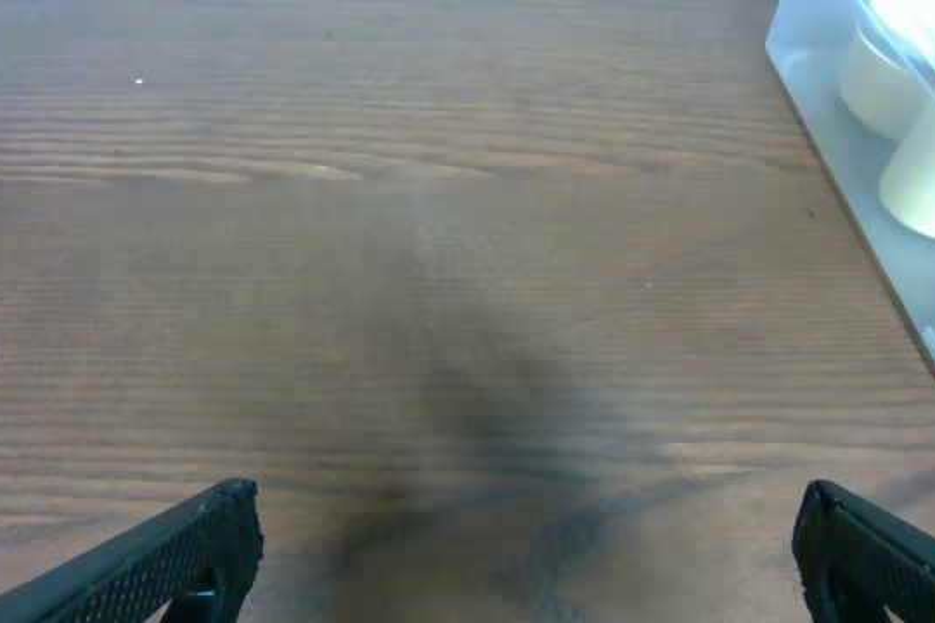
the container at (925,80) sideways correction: right: 7.4 inches
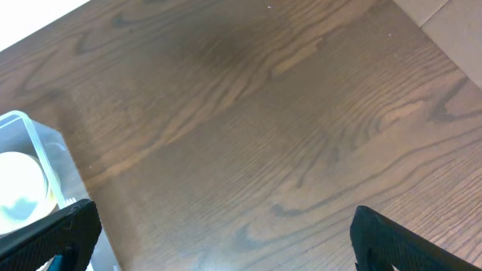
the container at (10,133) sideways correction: left: 12.9 inches
